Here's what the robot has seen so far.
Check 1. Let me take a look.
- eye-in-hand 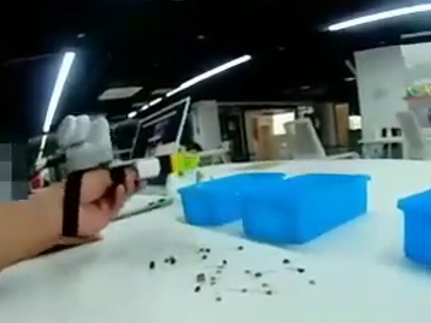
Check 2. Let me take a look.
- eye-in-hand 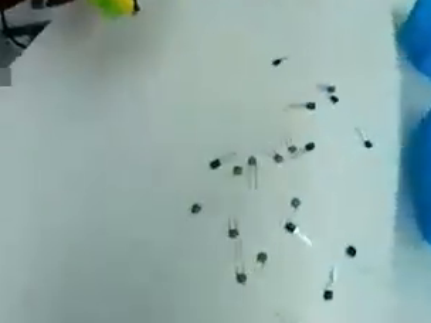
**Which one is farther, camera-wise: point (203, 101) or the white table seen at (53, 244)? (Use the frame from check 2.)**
point (203, 101)

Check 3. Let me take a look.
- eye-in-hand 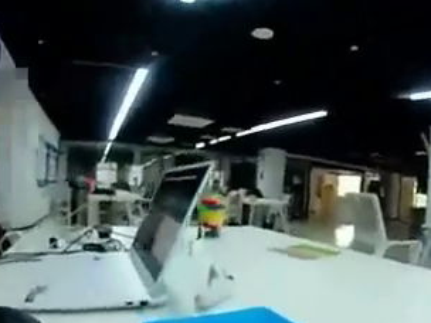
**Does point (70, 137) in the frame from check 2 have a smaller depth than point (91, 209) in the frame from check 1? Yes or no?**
yes

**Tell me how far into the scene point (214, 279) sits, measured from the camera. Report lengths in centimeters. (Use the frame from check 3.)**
50.8 centimetres

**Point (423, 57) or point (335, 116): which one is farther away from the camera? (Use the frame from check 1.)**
point (335, 116)

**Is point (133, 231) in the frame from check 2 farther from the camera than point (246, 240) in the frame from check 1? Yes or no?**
no

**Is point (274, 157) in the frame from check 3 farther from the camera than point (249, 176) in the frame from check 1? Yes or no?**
yes

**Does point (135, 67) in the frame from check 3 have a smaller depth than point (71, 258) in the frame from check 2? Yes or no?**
no

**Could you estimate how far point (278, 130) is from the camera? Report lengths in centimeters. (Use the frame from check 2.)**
17.7 centimetres

